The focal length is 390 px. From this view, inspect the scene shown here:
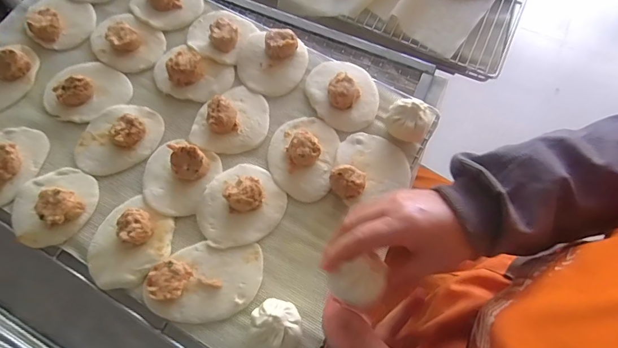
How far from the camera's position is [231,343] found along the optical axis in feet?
1.337

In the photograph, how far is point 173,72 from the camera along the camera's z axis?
1.650ft

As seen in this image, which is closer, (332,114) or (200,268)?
(200,268)

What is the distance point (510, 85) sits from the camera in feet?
4.843

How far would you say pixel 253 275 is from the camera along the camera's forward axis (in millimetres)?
429

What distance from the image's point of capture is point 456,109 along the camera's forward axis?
1.509 m

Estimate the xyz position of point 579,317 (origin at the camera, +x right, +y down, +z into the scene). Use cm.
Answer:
(15.5, 8.2, 22.6)

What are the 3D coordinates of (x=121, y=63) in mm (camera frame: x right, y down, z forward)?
(-253, -149, 534)

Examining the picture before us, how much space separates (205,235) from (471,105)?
1.325 meters

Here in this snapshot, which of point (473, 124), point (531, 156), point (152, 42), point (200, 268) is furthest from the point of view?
point (473, 124)

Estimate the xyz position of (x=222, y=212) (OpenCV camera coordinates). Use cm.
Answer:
(-9.9, 4.4, 45.1)

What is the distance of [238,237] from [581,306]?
0.316 m

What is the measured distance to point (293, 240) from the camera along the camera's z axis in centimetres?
44.6

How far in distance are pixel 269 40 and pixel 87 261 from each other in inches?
13.40

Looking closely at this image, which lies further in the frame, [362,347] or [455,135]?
[455,135]

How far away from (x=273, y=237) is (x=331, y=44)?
285 millimetres

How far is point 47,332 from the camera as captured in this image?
1.466 ft

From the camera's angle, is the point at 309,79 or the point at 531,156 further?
the point at 309,79

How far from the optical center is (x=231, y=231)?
440 mm

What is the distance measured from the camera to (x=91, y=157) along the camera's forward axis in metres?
0.480

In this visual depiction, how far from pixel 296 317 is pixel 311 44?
14.45 inches

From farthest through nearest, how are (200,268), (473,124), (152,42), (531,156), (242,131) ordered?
1. (473,124)
2. (152,42)
3. (242,131)
4. (200,268)
5. (531,156)

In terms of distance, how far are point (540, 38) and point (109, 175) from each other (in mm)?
1774
